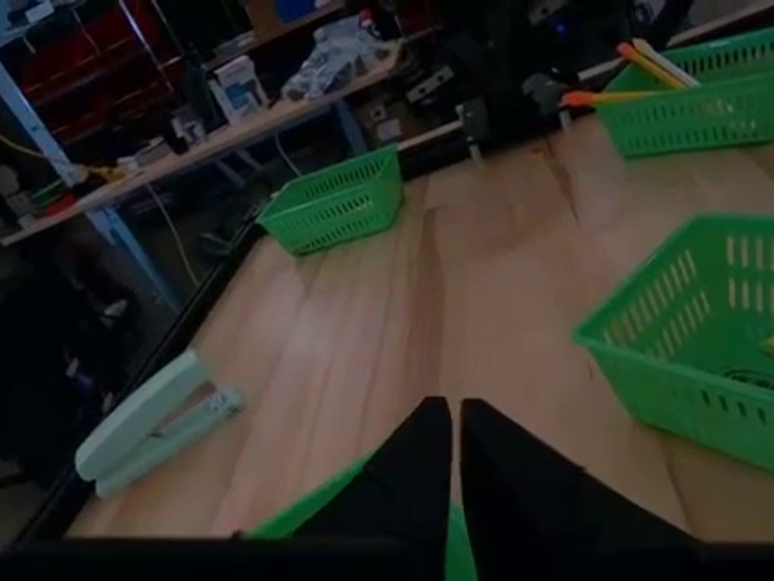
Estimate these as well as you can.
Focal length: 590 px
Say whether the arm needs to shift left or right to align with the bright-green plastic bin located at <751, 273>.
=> Right
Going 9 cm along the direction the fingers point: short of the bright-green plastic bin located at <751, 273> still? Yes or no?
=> Yes
